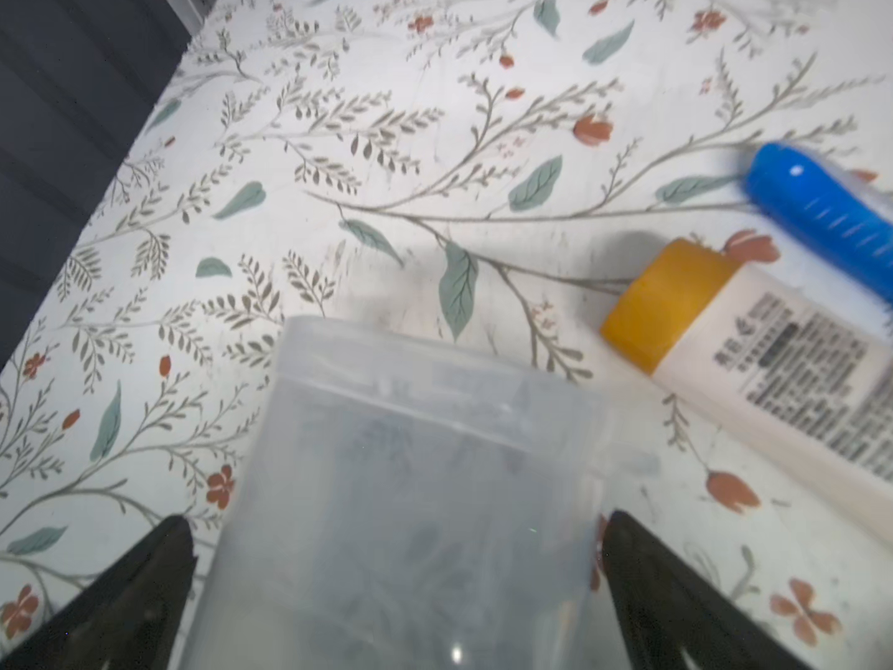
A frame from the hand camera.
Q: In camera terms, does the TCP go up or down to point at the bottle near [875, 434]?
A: up
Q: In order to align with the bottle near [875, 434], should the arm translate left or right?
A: right
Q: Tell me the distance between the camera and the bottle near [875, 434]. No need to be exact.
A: around 0.09 m
